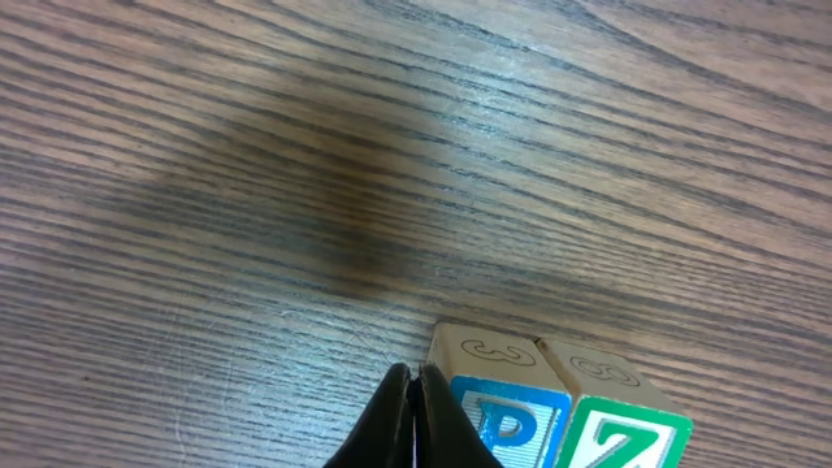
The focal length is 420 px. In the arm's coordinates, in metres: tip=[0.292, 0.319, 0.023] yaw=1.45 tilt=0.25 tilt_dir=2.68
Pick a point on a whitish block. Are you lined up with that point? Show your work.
Whitish block: pixel (507, 385)
Going straight down, the gripper lands at: (403, 331)
Gap right in the picture ≈ 0.022 m
Gap up in the picture ≈ 0.001 m
Picture right, in the arm's axes = (cos(yaw), sin(yaw)) = (cos(1.45), sin(1.45)) = (0.121, 0.993)
Picture up, in the arm's axes = (-sin(yaw), cos(yaw)) = (-0.993, 0.121)
Move = gap right · picture right + gap up · picture up = 0.022 · (0.121, 0.993) + 0.001 · (-0.993, 0.121) = (0.002, 0.022) m
Target = tip + move = (0.292, 0.319) + (0.002, 0.022) = (0.294, 0.341) m
Length of the move = √(0.002² + 0.022²) = 0.022 m
Lined up (within 0.02 m)? 0.022 ≥ 0.02, so no
